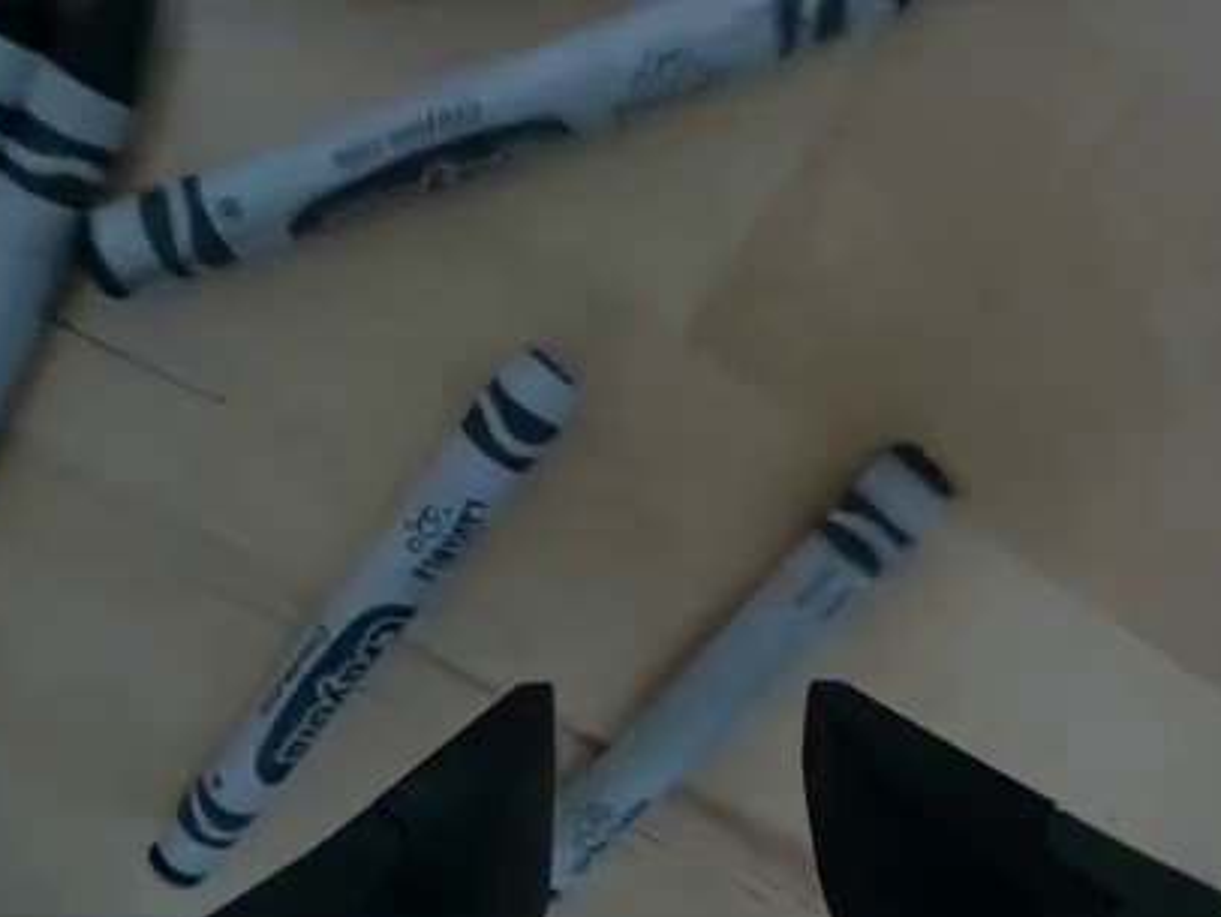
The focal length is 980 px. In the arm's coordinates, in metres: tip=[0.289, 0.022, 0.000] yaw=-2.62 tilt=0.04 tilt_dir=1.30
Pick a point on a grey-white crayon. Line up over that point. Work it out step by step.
Grey-white crayon: at (762, 668)
Going straight down, the gripper lands at: (689, 688)
Offset right in the image ≈ 0.009 m
Offset up in the image ≈ 0.003 m
Image right, in the arm's axes = (cos(yaw), sin(yaw)) = (cos(-2.62), sin(-2.62)) = (-0.867, -0.498)
Image up, in the arm's axes = (-sin(yaw), cos(yaw)) = (0.498, -0.867)
Move = offset right * image right + offset up * image up = 0.009 * (-0.867, -0.498) + 0.003 * (0.498, -0.867) = (-0.006, -0.007) m
New position = tip + move = (0.289, 0.022) + (-0.006, -0.007) = (0.283, 0.015) m
Length of the move = sqrt((-0.006)^2 + (-0.007)^2) = 0.009 m
Lined up already (within 0.02 m)? 0.009 < 0.02, so yes
